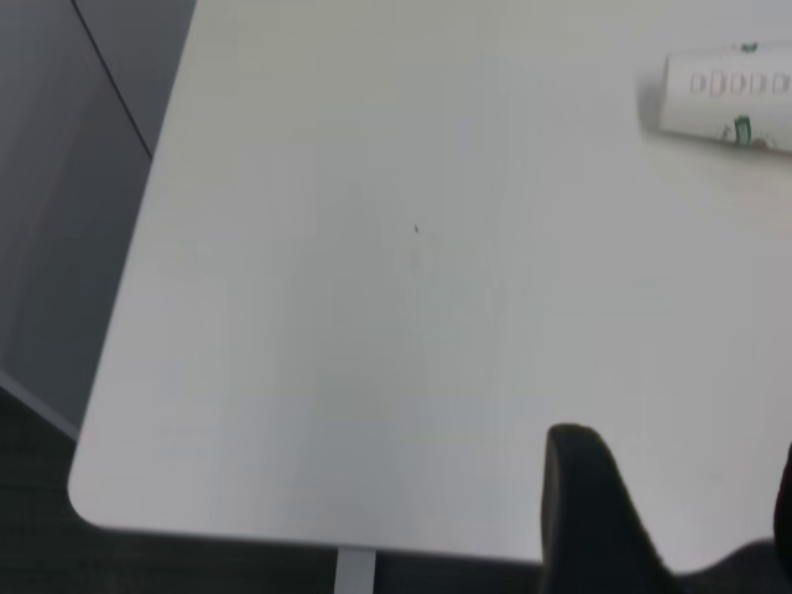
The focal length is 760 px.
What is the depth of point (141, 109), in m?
1.171
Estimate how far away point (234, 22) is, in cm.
69.1
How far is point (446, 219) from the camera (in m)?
0.592
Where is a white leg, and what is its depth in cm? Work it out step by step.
Location: (355, 563)
Edges: (337, 570), (374, 573)
Apparent size = sqrt((374 - 337)**2 + (573 - 570)**2) = 37 px
Real size ~ 6.1 cm
Distance = focal length * real size / apparent size = 760 * 6.1 / 37 = 125.3 cm
